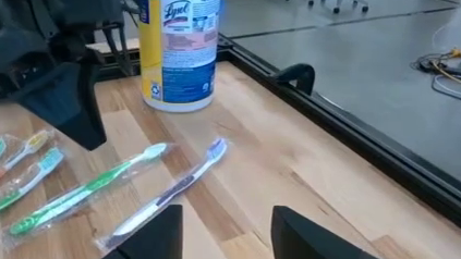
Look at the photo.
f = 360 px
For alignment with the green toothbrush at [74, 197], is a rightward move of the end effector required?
No.

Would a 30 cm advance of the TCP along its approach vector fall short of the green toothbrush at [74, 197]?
No.

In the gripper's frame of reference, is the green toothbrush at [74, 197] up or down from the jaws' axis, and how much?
10.8 cm down.

